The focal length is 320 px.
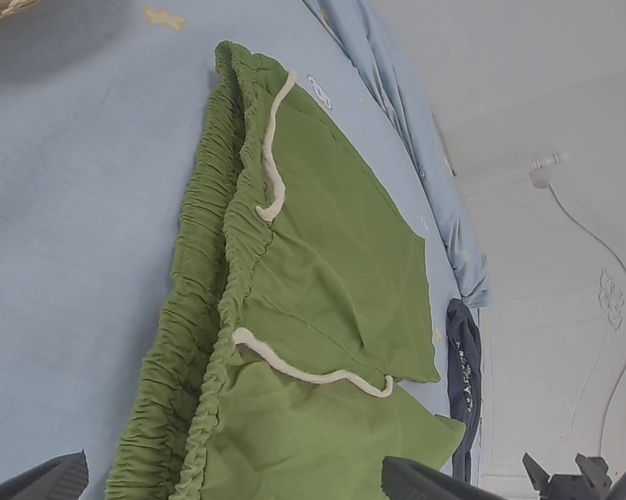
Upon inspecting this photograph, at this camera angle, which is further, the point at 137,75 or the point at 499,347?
the point at 499,347

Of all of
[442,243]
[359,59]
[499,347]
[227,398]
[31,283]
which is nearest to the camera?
[31,283]

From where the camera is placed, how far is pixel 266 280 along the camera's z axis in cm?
17.8

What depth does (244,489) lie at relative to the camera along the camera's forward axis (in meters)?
0.126

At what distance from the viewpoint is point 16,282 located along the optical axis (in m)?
0.085

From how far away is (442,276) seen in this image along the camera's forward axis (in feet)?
2.531

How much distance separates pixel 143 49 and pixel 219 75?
0.190ft

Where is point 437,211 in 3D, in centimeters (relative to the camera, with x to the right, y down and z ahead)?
(32.1, -10.2, 82.2)

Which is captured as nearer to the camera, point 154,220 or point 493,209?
point 154,220

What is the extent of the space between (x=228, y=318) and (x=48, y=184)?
10.1 centimetres

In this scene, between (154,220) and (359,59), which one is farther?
(359,59)

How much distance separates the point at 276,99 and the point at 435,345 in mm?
528

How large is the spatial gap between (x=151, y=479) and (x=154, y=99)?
0.683 feet

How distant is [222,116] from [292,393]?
0.185 meters

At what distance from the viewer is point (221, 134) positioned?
0.198 m

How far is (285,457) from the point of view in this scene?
16.2cm

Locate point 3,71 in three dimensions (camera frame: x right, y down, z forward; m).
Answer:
(-0.134, -0.094, 0.093)

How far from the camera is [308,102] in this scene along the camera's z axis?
29.2 cm

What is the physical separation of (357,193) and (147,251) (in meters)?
0.249

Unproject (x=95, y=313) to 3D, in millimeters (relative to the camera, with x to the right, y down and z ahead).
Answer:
(-90, 25, 109)

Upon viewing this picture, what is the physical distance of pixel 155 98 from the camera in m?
0.171

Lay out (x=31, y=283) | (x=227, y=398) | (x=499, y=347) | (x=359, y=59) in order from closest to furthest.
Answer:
(x=31, y=283), (x=227, y=398), (x=359, y=59), (x=499, y=347)

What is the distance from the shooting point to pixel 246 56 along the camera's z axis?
22.0cm
